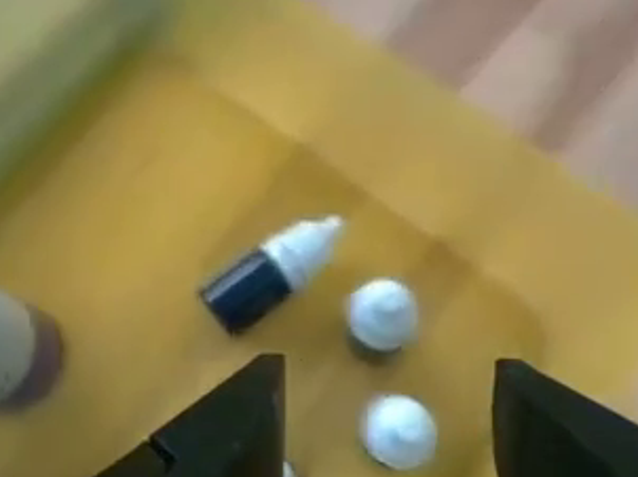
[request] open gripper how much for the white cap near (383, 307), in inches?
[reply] Around 0.7 inches, I'd say.
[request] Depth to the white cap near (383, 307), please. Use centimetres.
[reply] 17.1 centimetres from the camera.
